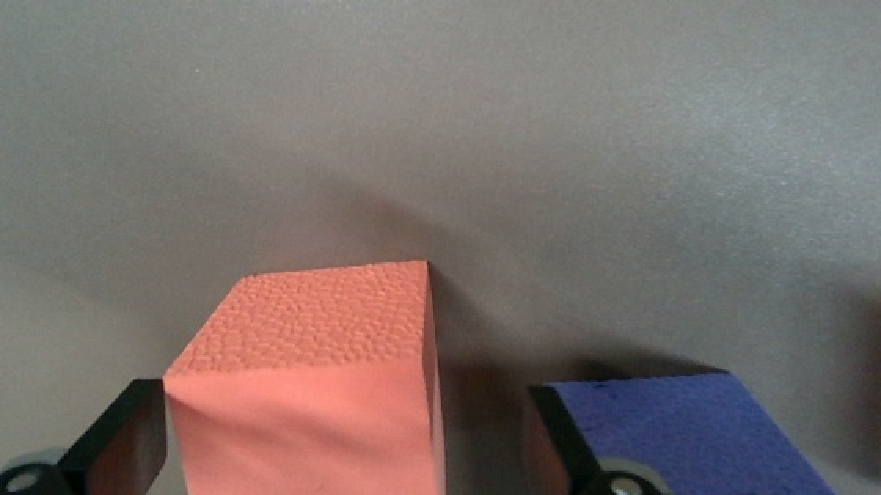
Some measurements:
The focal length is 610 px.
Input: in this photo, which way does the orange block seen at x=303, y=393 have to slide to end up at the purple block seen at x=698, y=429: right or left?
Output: Right
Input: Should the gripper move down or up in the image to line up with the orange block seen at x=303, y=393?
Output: Up
